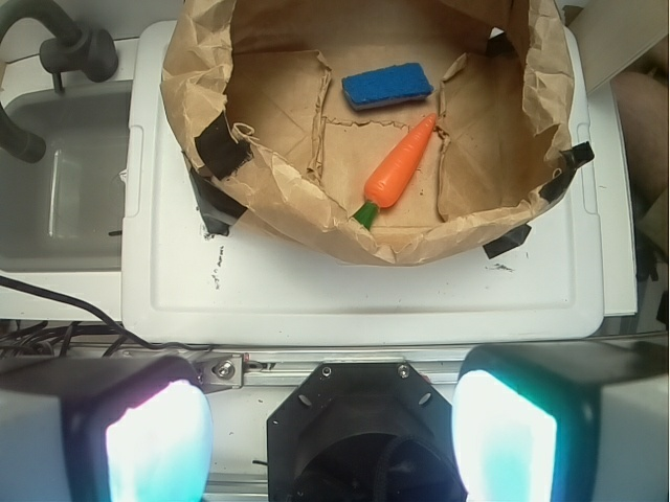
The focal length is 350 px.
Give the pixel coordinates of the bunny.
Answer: bunny not visible
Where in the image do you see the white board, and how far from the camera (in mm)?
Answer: (366, 294), 288mm
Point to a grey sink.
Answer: (63, 188)
